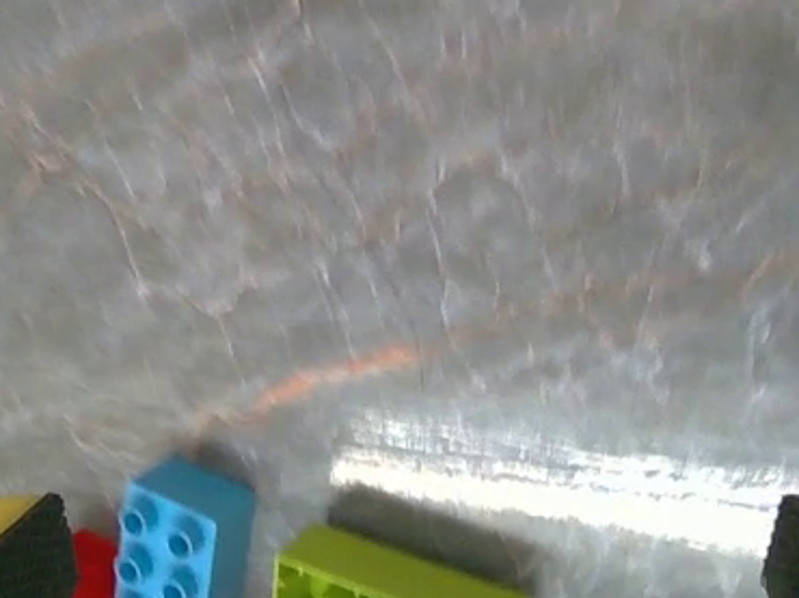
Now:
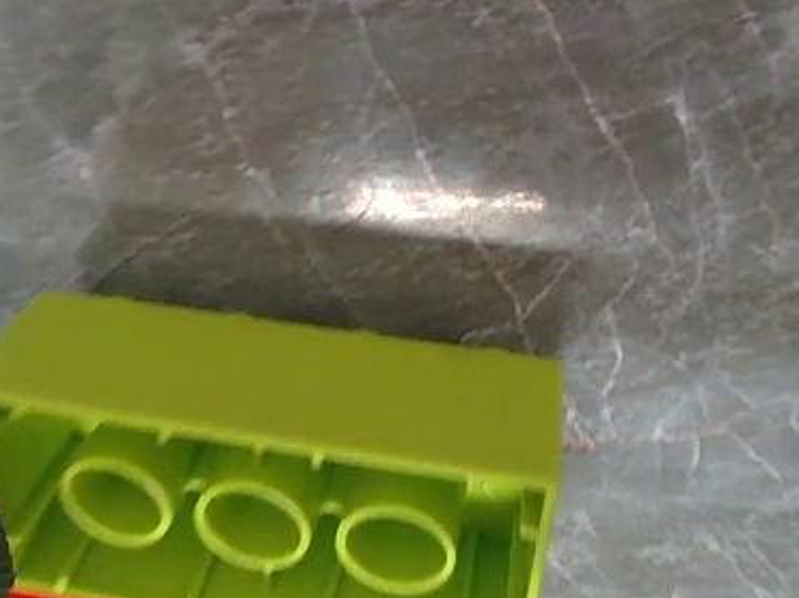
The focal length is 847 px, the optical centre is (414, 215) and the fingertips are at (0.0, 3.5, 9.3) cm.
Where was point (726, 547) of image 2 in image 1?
out of view
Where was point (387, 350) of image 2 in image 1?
[457, 576]
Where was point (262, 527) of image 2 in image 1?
out of view
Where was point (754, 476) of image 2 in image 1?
out of view
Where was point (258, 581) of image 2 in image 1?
out of view
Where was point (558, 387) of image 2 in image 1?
out of view
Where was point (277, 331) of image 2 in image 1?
[411, 558]
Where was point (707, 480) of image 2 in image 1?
out of view
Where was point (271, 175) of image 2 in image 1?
[418, 490]
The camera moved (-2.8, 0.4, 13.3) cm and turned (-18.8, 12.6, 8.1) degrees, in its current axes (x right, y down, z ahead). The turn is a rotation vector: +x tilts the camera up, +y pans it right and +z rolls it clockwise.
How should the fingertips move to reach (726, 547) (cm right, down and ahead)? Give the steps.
Same point in image 1: out of view, so can't triangulate
Estimated depth ≈ 11.0 cm
Right of the camera = (x − centre x) × depth ÷ focal length = (726 − 414) × 11.0 ÷ 847 = 4.1 cm
Down from the camera = (y − centre y) × depth ÷ focal length = (547 − 215) × 11.0 ÷ 847 = 4.3 cm
Offset = (right, down, depth) − fingertips = (4.1, 4.3, 11.0) − (0.0, 3.5, 9.3) = (4.1, 0.8, 1.7) cm
Between the fingers? maybe
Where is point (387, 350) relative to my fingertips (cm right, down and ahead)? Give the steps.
Same point in image 1: (457, 576)
Lens distortion: small
Corrected for the turn = (457, 576) rotated by (18.8, -12.6, -8.1) degrees = (301, 284)
Disparity in x = 301 − 387 = -86 px
Pixels from centre = 301 − 414 = -113 px
Depth = (focal length × move right − pixels from centre × move ahead) ÷ disparity = (847 × (-2.8) − (-113) × 13.3) ÷ (-86) = (-2371.6 − (-1502.9)) ÷ (-86) = -868.7 ÷ (-86) = 10.1 cm
Right of the camera = (x − centre x) × depth ÷ focal length = (387 − 414) × 10.1 ÷ 847 = -0.3 cm
Down from the camera = (y − centre y) × depth ÷ focal length = (350 − 215) × 10.1 ÷ 847 = 1.6 cm
Offset = (right, down, depth) − fingertips = (-0.3, 1.6, 10.1) − (0.0, 3.5, 9.3) = (-0.3, -1.9, 0.8) cm
Between the fingers? no
